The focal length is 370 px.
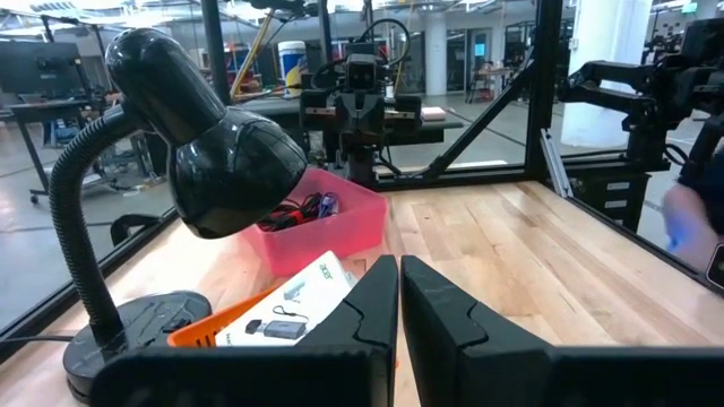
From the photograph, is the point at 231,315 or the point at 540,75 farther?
the point at 540,75

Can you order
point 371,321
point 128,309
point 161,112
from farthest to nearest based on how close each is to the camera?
1. point 128,309
2. point 161,112
3. point 371,321

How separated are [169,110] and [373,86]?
35.4 cm

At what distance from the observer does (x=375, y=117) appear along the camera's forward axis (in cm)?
54.5

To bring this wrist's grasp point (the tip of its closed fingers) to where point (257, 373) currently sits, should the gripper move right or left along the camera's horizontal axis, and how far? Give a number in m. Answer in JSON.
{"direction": "left", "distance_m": 0.020}

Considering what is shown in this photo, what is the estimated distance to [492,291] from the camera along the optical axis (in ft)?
1.33

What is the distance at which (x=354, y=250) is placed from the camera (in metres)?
0.52

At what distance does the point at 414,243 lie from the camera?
0.52 meters

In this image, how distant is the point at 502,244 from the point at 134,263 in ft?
1.74

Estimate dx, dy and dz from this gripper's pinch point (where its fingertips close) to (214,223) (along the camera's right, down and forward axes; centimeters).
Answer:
(-13.7, -0.6, 19.9)

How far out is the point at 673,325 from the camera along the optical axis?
33.3cm

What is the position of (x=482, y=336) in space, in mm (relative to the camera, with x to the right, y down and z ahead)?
(19, 21, 60)

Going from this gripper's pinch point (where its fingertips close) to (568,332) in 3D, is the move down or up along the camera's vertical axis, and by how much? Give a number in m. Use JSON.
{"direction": "down", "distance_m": 0.097}

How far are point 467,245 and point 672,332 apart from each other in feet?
0.76

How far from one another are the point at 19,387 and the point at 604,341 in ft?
1.73

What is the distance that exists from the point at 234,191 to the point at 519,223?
16.86 inches

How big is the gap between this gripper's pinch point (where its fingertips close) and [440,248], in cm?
40.5

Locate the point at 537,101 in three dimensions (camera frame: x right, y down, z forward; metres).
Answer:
(0.332, -0.205, 0.699)

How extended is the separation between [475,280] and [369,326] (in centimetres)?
38.8

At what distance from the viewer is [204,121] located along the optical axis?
0.29 metres

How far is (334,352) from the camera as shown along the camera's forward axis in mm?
35

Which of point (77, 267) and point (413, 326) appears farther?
point (77, 267)

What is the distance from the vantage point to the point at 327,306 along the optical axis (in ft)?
0.90

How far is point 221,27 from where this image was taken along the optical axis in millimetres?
929

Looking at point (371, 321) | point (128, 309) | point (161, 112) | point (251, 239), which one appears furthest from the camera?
point (251, 239)

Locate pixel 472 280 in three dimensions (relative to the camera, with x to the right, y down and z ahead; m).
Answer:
(0.124, 0.085, 0.424)

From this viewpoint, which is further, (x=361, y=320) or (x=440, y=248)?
(x=440, y=248)
